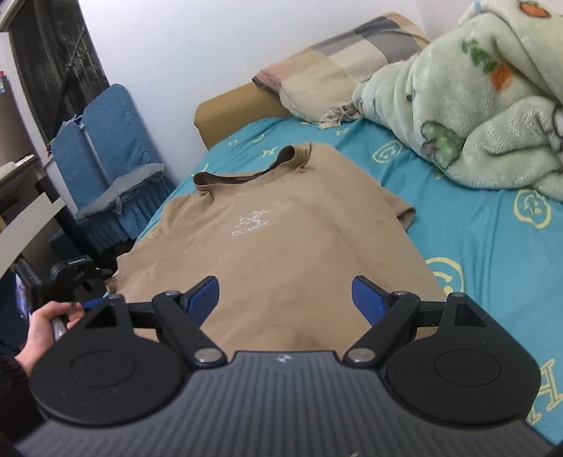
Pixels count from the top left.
The camera is separated from pixel (171, 42) by 91 cm.
The camera is separated from pixel (309, 185) by 41 cm.
The camera is separated from pixel (165, 280) by 34 cm.
The camera is separated from pixel (227, 161) by 71 cm.
The camera is separated from pixel (418, 168) by 39 cm.
The camera is separated from pixel (134, 176) by 105 cm.
The range from the camera to pixel (193, 77) is 101 cm.
